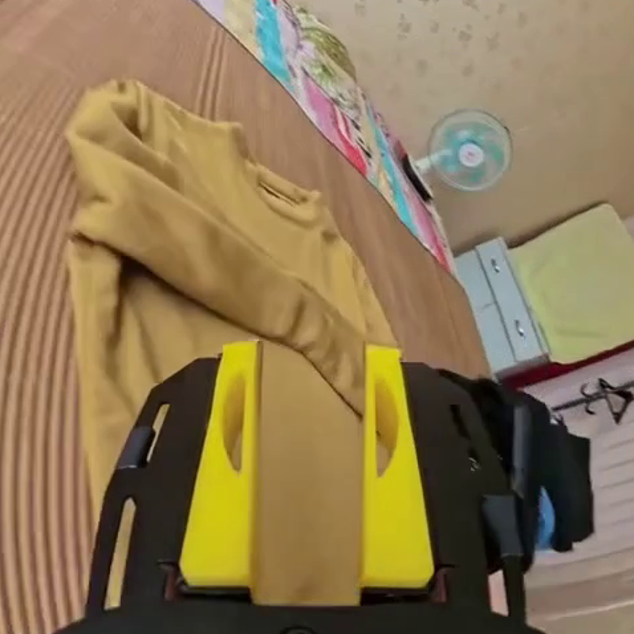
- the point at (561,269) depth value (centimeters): 231.4
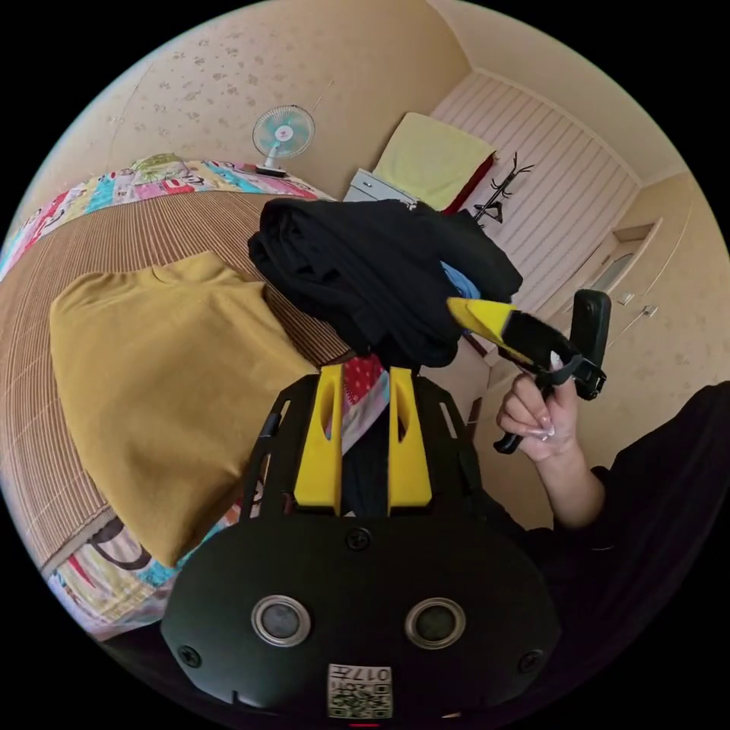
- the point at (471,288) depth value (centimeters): 40.5
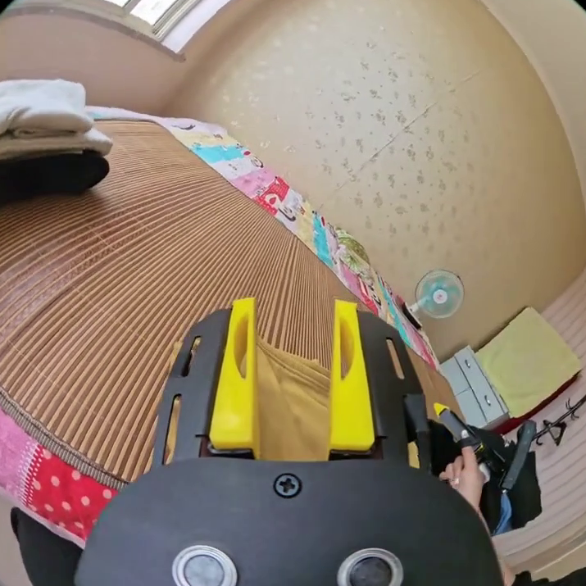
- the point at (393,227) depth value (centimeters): 163.5
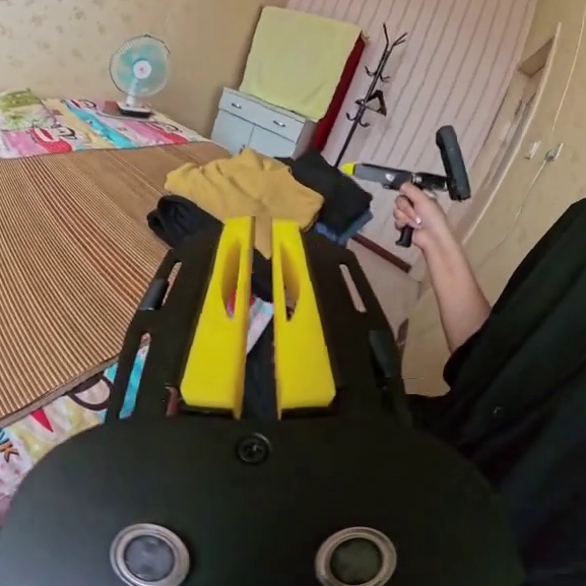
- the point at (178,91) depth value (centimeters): 179.9
